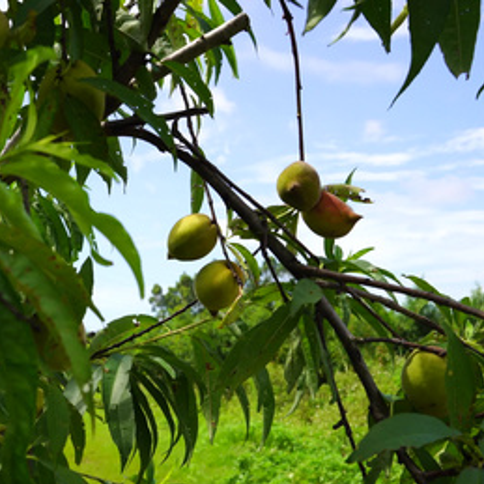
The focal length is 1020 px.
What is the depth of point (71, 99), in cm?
71.4
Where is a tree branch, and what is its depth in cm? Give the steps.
Pixel: (204, 43)
Opposite edges: (152, 75), (249, 17)
Size in pixels = sqrt((249 - 152)**2 + (75 - 17)**2) = 113 px
True size ~ 9.3 cm
Depth = focal length * true size / size in pixels = 1020 * 9.3 / 113 = 83.9 cm
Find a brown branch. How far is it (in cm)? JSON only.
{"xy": [322, 305], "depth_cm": 77.8}
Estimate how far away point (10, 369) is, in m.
0.470
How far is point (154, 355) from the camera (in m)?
1.055
